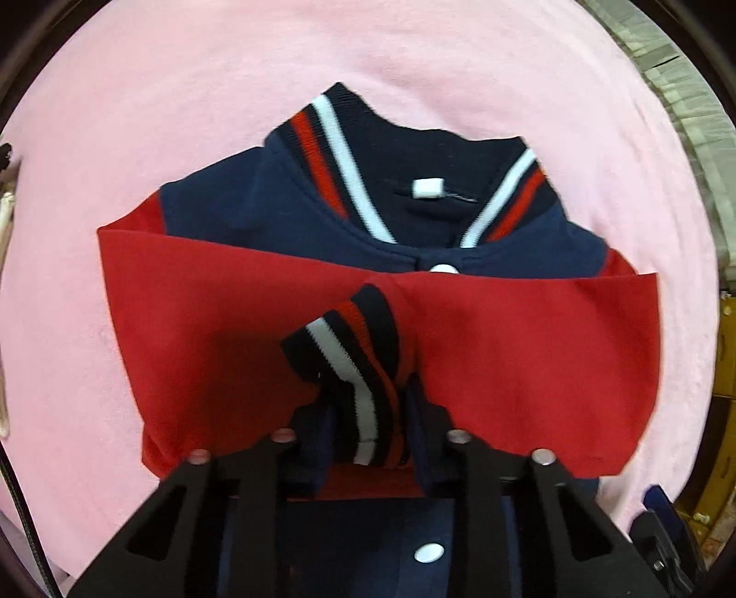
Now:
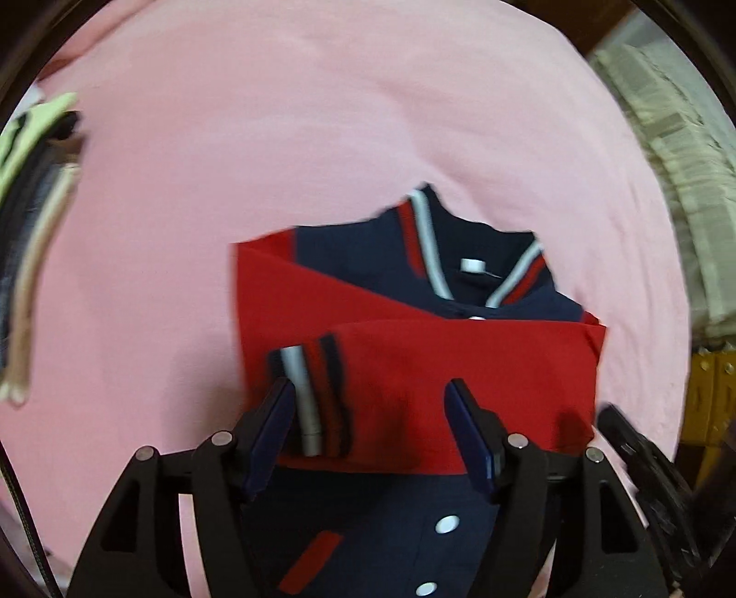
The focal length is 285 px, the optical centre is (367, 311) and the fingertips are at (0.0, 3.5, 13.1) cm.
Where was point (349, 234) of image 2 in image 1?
[220, 177]
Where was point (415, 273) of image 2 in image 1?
[332, 211]
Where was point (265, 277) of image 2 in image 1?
[130, 261]
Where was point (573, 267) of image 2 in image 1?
[585, 188]
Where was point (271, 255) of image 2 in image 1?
[134, 232]
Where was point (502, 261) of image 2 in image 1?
[478, 178]
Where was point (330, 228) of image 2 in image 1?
[197, 175]
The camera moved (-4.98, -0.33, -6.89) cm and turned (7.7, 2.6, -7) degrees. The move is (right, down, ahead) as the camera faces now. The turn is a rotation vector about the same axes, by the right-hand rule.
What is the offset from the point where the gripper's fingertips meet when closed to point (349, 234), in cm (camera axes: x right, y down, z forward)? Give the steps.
Match in image 1: (220, 177)
Lens distortion: too large to triangulate
Depth: about 17.6 cm
Right of the camera = (x - centre x) * depth / focal length = (349 - 367) * 17.6 / 285 = -1.1 cm
Down from the camera = (y - centre y) * depth / focal length = (234 - 311) * 17.6 / 285 = -4.8 cm
From the fingertips = (right, down, depth) - fingertips = (-1.1, -4.8, 17.6) - (0.0, 3.5, 13.1) = (-1.1, -8.3, 4.5) cm
If I closed now, would that point be between the fingertips? no
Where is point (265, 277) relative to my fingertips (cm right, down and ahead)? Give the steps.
Match in image 1: (130, 261)
Lens distortion: too large to triangulate
Depth: about 16.2 cm
Right of the camera: about -6.1 cm
Down from the camera: about -2.1 cm
From the fingertips = (right, down, depth) - fingertips = (-6.1, -2.1, 16.2) - (0.0, 3.5, 13.1) = (-6.1, -5.6, 3.1) cm
If I closed now, would that point be between the fingertips? no
